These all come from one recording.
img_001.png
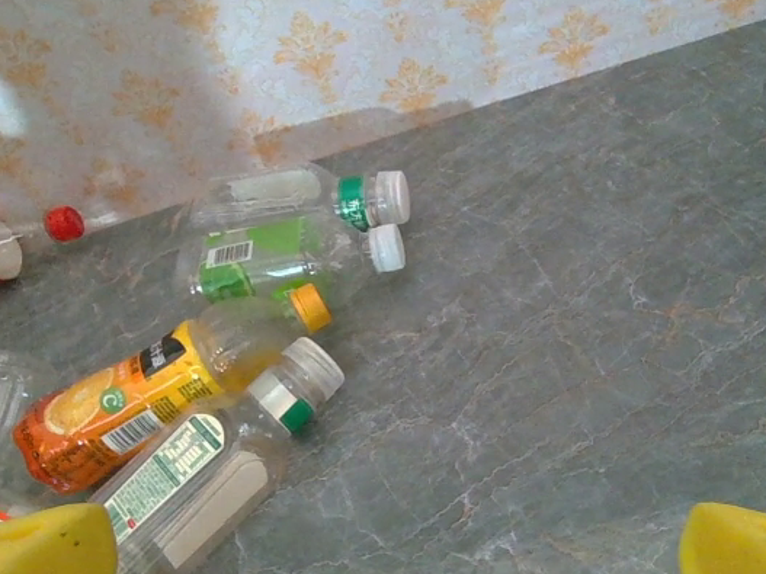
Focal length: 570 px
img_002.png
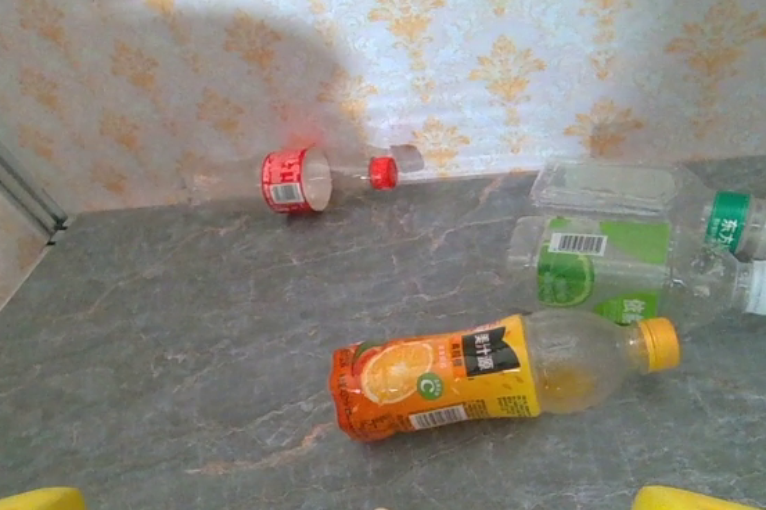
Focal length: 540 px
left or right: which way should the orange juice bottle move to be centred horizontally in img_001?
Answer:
right
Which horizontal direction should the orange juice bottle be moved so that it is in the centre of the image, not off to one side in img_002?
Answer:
left
